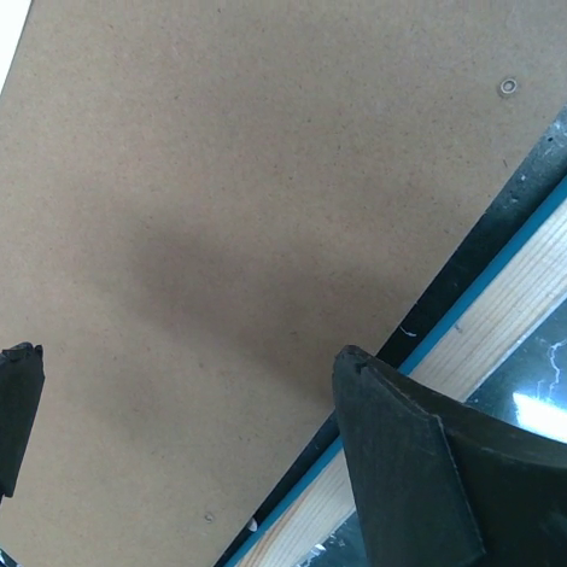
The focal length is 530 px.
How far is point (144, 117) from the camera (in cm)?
17.5
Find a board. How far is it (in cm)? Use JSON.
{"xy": [241, 181], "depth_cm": 16.6}
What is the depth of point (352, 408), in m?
0.129
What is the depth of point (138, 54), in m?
0.170
